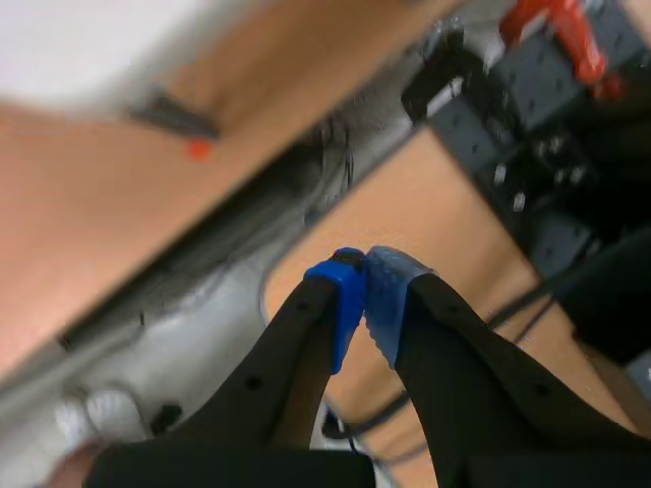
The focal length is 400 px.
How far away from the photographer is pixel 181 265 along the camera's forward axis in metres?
0.604

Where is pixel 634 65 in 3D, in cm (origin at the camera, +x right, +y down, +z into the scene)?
(27.0, -16.5, 35.1)

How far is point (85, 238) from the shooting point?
41.3 cm

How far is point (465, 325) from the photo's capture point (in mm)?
82

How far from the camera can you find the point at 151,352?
1257 millimetres

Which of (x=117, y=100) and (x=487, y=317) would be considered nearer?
(x=117, y=100)

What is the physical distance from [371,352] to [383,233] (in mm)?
121

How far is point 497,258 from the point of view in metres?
0.389

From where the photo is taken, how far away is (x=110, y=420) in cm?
109.0

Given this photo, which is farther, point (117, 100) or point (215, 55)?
point (215, 55)

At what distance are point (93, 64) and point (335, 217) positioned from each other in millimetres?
249

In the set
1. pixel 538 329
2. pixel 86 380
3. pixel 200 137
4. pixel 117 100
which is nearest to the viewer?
pixel 117 100

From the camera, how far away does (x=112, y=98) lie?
18.2 centimetres

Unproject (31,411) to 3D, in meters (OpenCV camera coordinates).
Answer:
(-0.794, 0.425, 1.054)

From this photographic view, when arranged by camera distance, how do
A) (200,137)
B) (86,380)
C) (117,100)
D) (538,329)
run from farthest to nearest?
(86,380)
(538,329)
(200,137)
(117,100)

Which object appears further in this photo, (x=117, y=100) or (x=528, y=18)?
(x=528, y=18)

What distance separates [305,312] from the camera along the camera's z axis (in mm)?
89

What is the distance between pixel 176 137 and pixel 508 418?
0.401 metres

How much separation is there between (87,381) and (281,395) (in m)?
1.468

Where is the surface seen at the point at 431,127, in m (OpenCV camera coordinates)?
(0.095, -0.116, 0.370)

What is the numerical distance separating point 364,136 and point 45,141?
0.786 meters

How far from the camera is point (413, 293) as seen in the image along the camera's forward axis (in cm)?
9.7

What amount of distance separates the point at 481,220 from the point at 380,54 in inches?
7.25
